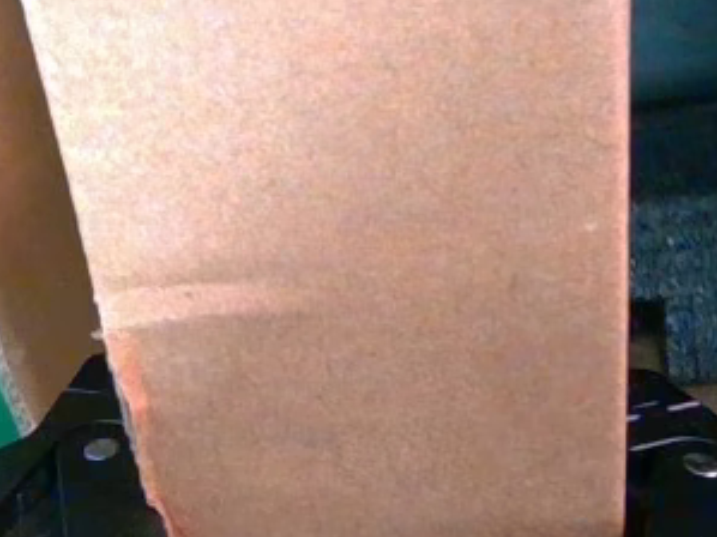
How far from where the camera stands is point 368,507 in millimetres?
118

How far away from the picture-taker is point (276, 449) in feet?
0.378

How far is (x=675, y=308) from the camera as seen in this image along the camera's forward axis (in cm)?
38.6

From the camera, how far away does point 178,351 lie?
0.362 ft

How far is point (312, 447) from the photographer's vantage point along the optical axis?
11.5cm

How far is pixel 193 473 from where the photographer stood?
117 mm

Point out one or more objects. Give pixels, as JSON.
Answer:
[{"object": "small box", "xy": [348, 216]}]

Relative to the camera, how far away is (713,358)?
15.51 inches

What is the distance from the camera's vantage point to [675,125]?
0.414m
